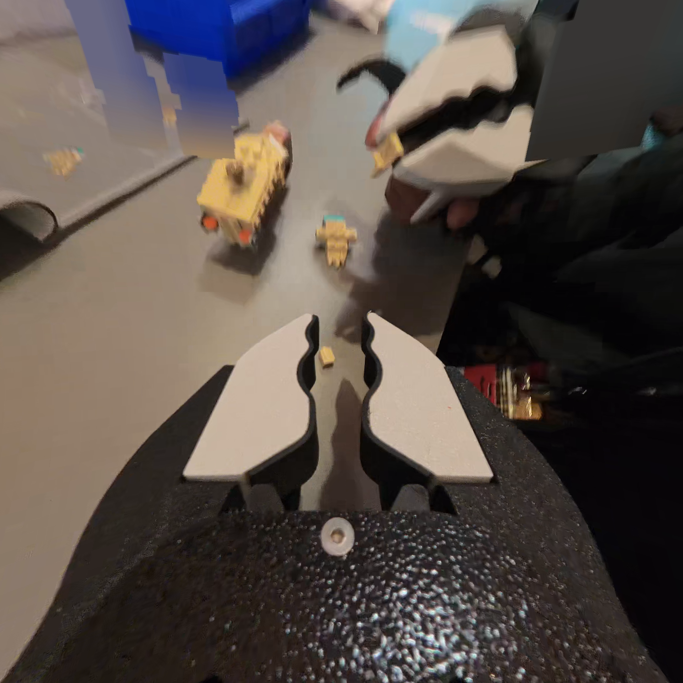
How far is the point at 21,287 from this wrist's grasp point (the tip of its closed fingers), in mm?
195

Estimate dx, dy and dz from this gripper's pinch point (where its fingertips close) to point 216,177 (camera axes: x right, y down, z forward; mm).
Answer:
(-76, -89, 32)

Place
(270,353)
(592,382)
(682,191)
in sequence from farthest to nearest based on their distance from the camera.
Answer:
(682,191)
(592,382)
(270,353)

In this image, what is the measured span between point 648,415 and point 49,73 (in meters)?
0.523

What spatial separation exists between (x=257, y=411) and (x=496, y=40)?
7.62 inches

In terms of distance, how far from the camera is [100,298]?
17.9cm

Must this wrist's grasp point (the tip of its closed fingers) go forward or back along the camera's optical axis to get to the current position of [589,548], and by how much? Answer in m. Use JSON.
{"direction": "back", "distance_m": 0.092}

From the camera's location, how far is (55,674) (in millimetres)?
36

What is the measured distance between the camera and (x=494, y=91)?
0.430 ft

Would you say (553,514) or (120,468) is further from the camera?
(120,468)

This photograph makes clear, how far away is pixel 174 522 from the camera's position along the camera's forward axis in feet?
0.177

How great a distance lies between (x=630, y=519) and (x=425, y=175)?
22.5cm

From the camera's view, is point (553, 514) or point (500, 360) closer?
point (553, 514)

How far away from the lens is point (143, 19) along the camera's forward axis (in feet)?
0.890

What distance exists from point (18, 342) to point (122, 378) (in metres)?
0.060

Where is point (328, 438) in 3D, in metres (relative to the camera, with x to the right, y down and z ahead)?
(-0.008, 0.060, 0.176)

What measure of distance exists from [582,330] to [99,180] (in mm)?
404

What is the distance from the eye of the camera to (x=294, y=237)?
0.231 m

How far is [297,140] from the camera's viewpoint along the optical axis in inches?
10.90

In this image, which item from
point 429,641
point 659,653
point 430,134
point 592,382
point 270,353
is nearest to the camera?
point 429,641

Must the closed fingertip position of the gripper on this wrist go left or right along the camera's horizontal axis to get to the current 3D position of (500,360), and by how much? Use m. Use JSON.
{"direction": "right", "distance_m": 0.161}

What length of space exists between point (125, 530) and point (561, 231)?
39.2 centimetres

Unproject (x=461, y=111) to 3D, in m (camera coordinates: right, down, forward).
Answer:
(0.056, -0.107, 0.134)

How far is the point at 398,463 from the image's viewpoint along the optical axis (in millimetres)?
66

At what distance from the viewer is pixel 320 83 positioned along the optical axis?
1.059 ft

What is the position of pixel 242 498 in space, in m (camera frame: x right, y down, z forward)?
(-0.022, 0.035, 0.063)

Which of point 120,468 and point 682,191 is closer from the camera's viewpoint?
point 120,468
